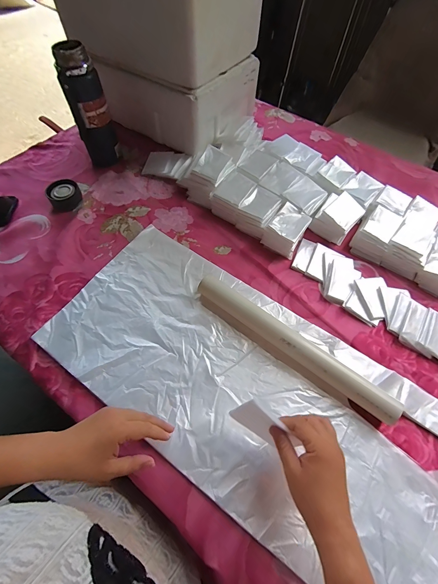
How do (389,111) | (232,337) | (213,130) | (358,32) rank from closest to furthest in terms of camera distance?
(232,337) < (213,130) < (389,111) < (358,32)

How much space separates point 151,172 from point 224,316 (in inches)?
16.35

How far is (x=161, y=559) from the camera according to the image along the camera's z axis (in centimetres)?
34.5

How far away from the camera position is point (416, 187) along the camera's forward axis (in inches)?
26.71

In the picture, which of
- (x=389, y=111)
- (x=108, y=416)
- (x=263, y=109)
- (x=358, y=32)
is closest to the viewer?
(x=108, y=416)

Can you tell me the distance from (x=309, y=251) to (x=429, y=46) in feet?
3.689

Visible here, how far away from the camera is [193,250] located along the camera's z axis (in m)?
0.570

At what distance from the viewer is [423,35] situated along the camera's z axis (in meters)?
1.014

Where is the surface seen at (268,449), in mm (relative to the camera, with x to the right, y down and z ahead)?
(71, 224, 390)

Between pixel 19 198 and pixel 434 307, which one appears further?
pixel 19 198

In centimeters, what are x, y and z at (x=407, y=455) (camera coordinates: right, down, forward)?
(26.6, 23.2, 38.7)

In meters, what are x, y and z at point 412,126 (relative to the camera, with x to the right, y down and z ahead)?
(0.821, -0.702, 1.161)

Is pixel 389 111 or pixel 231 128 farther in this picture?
pixel 389 111

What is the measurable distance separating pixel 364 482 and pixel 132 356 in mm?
381

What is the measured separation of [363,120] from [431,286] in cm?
106.4

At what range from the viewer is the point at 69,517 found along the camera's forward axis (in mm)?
256

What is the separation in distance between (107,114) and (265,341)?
588 mm

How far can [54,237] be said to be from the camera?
0.562 m

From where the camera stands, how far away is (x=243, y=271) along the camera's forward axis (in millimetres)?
544

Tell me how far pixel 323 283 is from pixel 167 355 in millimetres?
321

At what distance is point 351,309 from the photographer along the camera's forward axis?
503mm

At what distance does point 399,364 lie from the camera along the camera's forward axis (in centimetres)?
45.7

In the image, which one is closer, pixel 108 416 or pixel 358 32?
pixel 108 416
